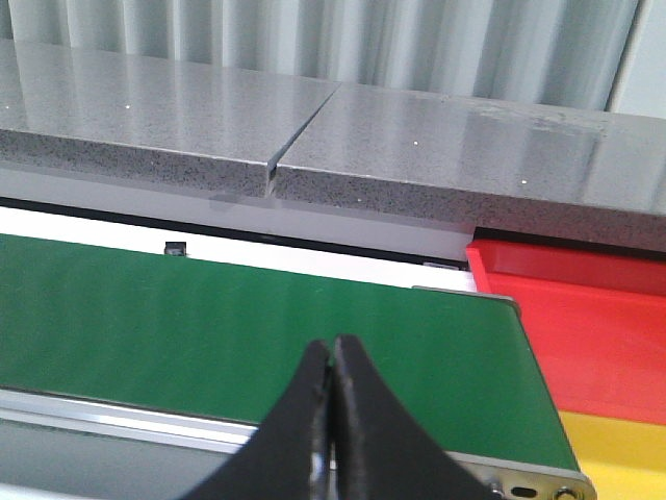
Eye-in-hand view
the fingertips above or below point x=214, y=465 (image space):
Above
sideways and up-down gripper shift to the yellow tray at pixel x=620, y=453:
Right 7 inches / down 7 inches
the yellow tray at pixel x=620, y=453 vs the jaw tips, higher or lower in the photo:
Lower
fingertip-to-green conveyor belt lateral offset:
Left 4 inches
